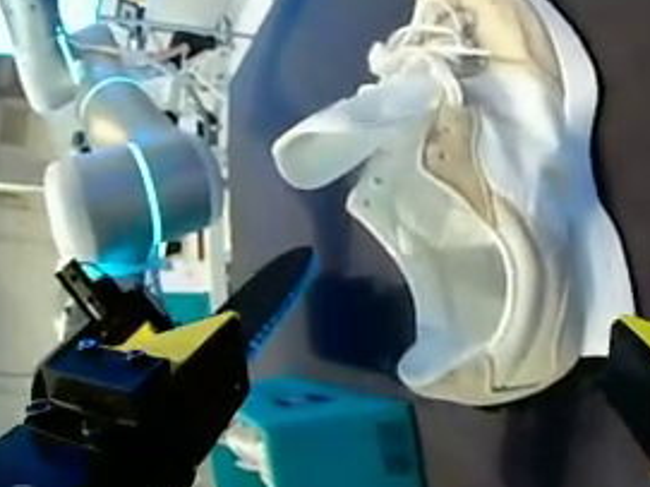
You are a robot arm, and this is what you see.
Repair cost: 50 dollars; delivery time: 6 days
is the spot at column 286, row 440 nearer to camera compared to the spot at column 394, row 248
(yes/no) Answer: No.
Work out how far the shoe @ column 471, row 178 is from the camera's viewpoint. Answer: 8.7 inches.
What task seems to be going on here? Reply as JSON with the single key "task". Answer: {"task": "handling a shoe with a robot gripper"}
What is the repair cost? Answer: 50 dollars
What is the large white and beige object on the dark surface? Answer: It is a shoe with white laces.
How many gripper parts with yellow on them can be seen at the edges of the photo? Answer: Two
